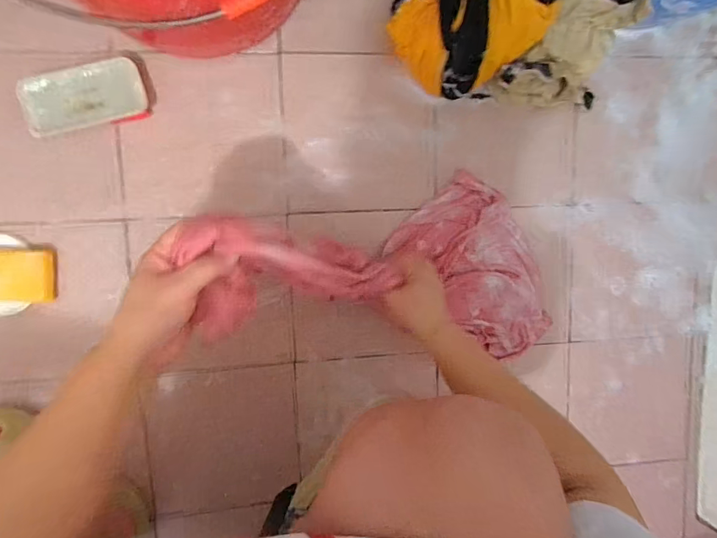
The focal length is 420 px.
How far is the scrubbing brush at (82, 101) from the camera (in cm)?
50.2
